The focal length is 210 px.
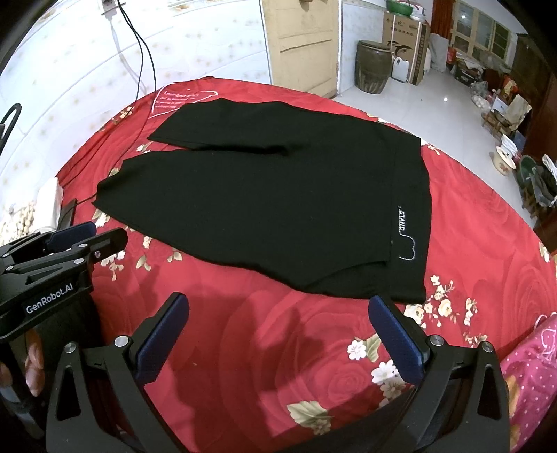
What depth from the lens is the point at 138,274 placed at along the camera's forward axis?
26.7 centimetres

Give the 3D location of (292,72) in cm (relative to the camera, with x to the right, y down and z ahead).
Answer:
(9.3, -94.4, 99.6)

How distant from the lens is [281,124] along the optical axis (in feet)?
1.198

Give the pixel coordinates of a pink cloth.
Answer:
[532, 376]

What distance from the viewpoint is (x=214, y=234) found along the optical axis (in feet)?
0.908

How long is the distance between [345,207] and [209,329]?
0.747ft

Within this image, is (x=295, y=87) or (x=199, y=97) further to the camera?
(x=295, y=87)

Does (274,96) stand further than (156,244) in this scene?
Yes

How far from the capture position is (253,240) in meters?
0.265

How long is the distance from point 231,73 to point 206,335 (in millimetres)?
950

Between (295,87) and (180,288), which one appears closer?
(180,288)

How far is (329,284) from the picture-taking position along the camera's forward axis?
22.8cm

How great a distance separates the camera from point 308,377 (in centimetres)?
19.1

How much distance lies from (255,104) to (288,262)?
0.367 metres

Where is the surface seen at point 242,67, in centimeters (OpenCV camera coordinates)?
(-15.5, -73.4, 73.0)

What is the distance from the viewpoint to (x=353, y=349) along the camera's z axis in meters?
0.200

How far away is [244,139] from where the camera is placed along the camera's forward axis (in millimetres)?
347

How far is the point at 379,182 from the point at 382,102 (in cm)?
179.2
